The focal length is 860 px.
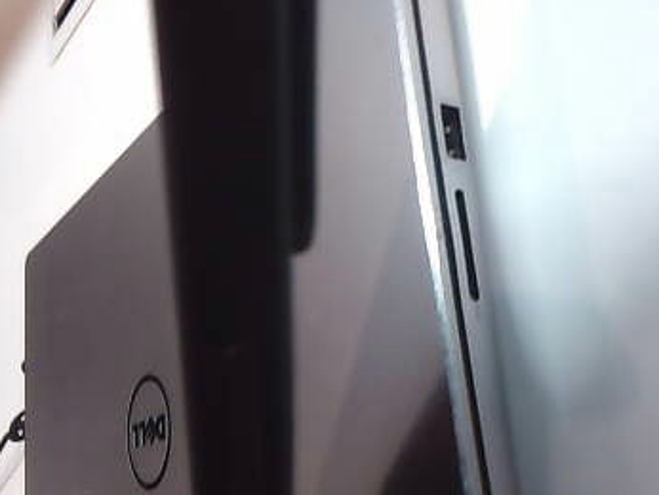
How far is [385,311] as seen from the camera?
0.199 meters

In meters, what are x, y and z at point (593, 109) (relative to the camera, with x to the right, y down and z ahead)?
(0.054, -0.028, 0.177)

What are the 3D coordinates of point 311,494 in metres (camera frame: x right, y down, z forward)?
(-0.005, 0.063, 0.220)

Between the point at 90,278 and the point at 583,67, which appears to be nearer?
the point at 583,67

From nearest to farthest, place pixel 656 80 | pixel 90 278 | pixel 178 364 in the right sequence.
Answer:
pixel 656 80, pixel 178 364, pixel 90 278

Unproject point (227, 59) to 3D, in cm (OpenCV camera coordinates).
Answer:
(-0.7, -1.4, 6.3)

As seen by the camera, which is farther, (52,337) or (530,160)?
(52,337)

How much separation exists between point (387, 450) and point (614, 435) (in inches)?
2.04

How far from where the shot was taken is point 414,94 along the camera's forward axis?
19.7 cm

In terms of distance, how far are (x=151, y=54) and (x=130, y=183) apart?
0.075m

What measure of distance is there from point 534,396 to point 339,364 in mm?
51

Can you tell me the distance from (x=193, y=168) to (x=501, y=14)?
0.152m

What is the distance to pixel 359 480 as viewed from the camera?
7.99 inches

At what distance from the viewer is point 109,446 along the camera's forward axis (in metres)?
0.340

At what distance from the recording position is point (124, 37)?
1.393ft

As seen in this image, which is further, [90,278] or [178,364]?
[90,278]

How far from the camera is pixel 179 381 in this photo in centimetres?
28.5

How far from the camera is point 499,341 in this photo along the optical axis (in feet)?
0.622

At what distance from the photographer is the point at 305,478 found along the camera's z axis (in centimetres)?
22.2

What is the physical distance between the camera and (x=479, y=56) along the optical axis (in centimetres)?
20.7

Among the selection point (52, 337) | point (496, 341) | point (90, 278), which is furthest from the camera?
point (52, 337)

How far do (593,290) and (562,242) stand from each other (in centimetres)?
1.3

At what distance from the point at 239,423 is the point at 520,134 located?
133 mm
